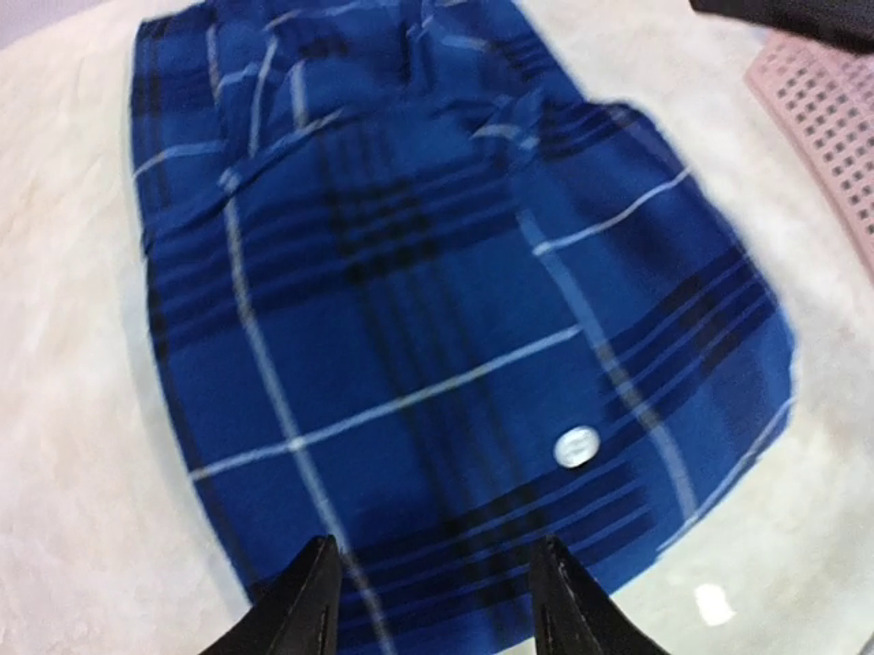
Report the distance the plaid cloth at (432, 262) lies ahead of the fingertips along the gripper's heading. Answer in mm.
Answer: 95 mm more.
Report the distance the white button at (578, 444) lies ahead of the fingertips along the gripper's heading. Answer in mm.
Answer: 55 mm more.
lateral/vertical alignment correction for the plaid cloth
Answer in mm.
Answer: Approximately 1 mm left and 36 mm up.
